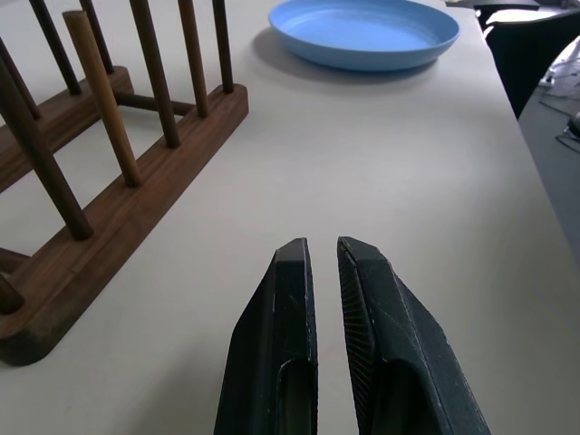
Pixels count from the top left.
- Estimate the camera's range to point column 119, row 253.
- approx. 164 mm
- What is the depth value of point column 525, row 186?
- approx. 219 mm
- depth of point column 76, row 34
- approx. 122 mm
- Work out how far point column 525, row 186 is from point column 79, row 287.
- approx. 248 mm
